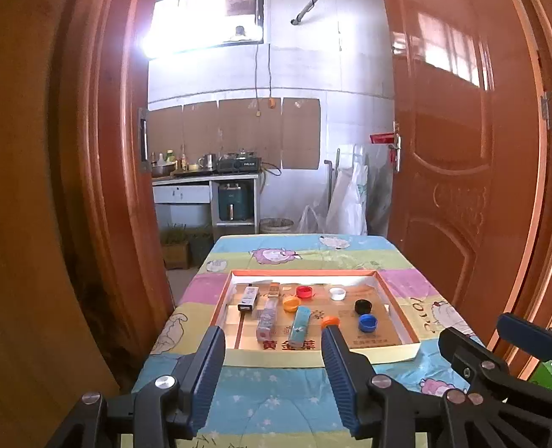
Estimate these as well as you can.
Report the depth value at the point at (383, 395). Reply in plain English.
2.4 inches or so.

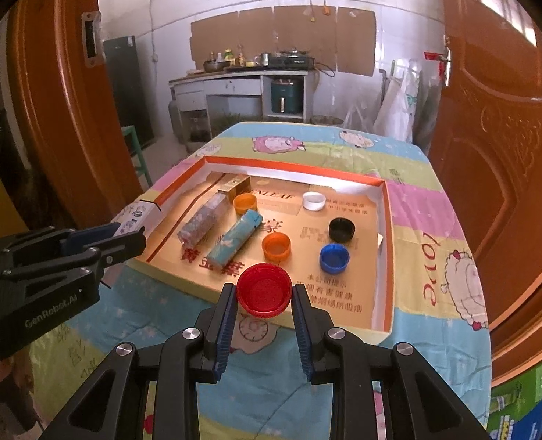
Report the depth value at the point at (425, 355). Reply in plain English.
5.7 inches or so.

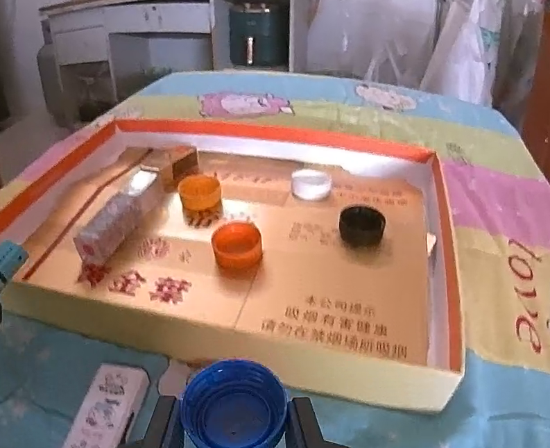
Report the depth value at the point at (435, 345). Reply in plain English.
8.2 inches or so.

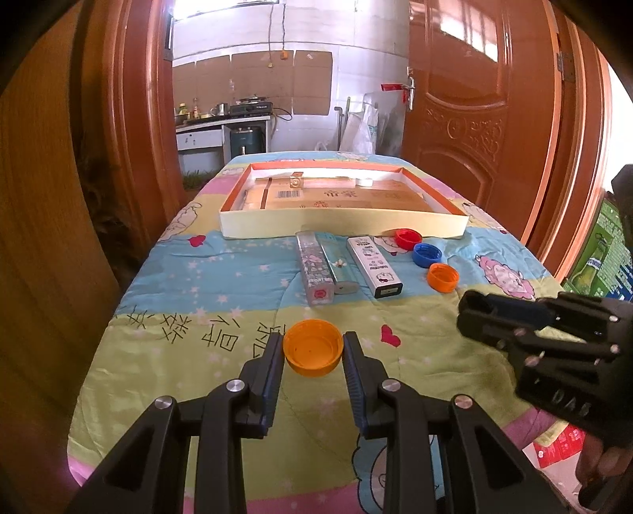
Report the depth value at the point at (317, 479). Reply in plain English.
3.5 inches or so.

